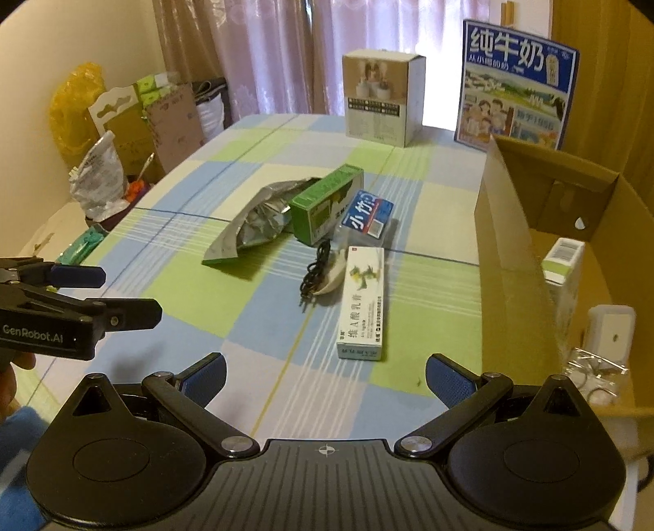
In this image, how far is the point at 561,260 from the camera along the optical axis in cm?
16.9

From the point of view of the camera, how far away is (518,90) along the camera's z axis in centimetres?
39.7

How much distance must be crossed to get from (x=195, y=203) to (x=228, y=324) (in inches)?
10.60

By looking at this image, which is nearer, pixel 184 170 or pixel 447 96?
pixel 184 170

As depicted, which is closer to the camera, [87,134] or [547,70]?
[547,70]

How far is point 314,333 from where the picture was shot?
0.965 feet

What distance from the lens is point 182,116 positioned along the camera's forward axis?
1.147 metres

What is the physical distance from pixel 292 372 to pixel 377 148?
1.527 feet

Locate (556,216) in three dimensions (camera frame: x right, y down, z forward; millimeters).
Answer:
(330, -95, 338)

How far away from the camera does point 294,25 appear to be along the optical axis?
1089mm

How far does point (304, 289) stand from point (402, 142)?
15.69 inches

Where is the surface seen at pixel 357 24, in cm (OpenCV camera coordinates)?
(15.1, -122.6, 106.4)

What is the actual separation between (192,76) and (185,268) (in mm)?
1796

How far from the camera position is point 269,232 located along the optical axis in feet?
1.257

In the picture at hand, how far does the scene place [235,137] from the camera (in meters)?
0.653

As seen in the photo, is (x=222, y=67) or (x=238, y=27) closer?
(x=238, y=27)

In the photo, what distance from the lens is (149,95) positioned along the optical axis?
110.1 centimetres

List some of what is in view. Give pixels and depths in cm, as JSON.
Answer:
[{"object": "white-and-green carton", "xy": [564, 261], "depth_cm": 16.7}]
